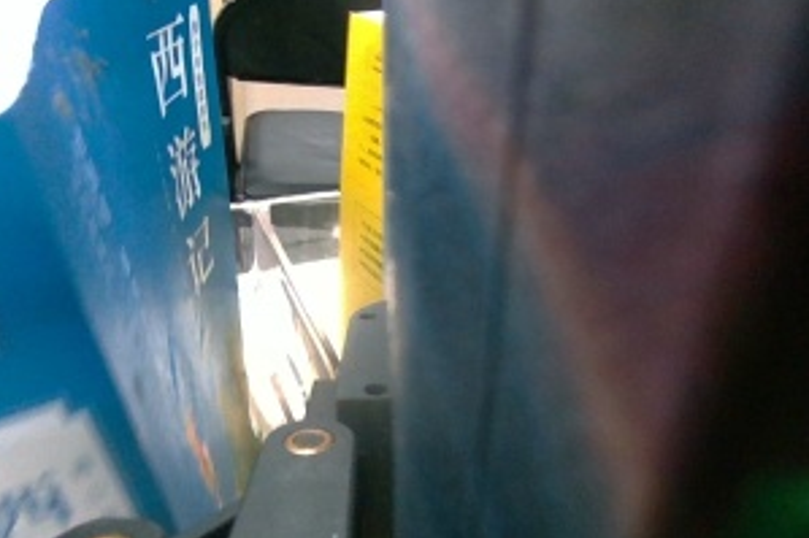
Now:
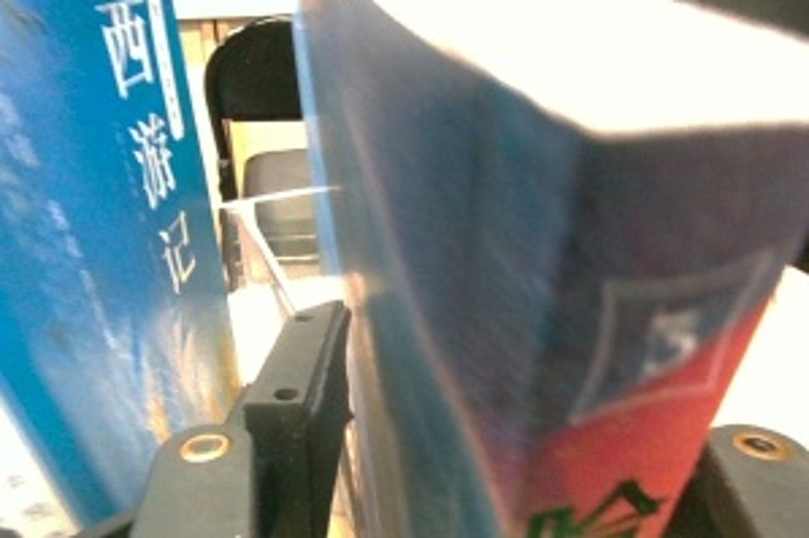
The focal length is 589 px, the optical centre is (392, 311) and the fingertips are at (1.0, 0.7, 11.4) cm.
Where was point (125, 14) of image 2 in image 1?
[169, 37]
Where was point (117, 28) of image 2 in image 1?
[162, 51]
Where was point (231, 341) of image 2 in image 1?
[239, 333]
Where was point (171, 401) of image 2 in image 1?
[197, 406]
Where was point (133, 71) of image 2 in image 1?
[173, 89]
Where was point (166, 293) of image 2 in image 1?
[189, 297]
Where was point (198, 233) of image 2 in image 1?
[217, 233]
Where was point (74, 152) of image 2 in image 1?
[129, 185]
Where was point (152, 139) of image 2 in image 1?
[185, 151]
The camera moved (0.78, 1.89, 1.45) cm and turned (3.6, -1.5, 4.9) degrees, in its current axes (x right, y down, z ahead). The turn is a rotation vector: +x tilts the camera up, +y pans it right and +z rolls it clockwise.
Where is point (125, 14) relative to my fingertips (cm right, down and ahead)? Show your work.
Same point in image 1: (169, 37)
Lens distortion: small
With the camera's turn undone = (169, 37) rotated by (-3.6, 1.5, -4.9) degrees = (172, 102)
Parallax in y = 102 - 14 = 88 px
Pixels from centre = 102 - 311 = -209 px
Depth = (focal length · move down - pixels from centre · move ahead) / parallax = (589 · 1.89 - (-209) · 1.45) / 88 = (1113.21 - (-303.05)) / 88 = 1416.26 / 88 = 16.1 cm
Right of the camera = (x - centre x) · depth / focal length = (125 - 392) · 16.1 / 589 = -7.3 cm
Down from the camera = (y - centre y) · depth / focal length = (14 - 311) · 16.1 / 589 = -8.1 cm
From the fingertips = (right, down, depth) - fingertips = (-7.3, -8.1, 16.1) - (1.0, 0.7, 11.4) = (-8.3, -8.8, 4.7) cm
Between the fingers? no
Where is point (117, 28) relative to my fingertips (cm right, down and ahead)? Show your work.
Same point in image 1: (162, 51)
Lens distortion: small
With the camera's turn undone = (162, 51) rotated by (-3.6, 1.5, -4.9) degrees = (166, 115)
Parallax in y = 115 - 28 = 87 px
Pixels from centre = 115 - 311 = -196 px
Depth = (focal length · move down - pixels from centre · move ahead) / parallax = (589 · 1.89 - (-196) · 1.45) / 87 = (1113.21 - (-284.2)) / 87 = 1397.41 / 87 = 16.1 cm
Right of the camera ≈ -7.6 cm
Down from the camera ≈ -7.8 cm
From the fingertips = (right, down, depth) - fingertips = (-7.6, -7.8, 16.1) - (1.0, 0.7, 11.4) = (-8.6, -8.5, 4.7) cm
Between the fingers? no
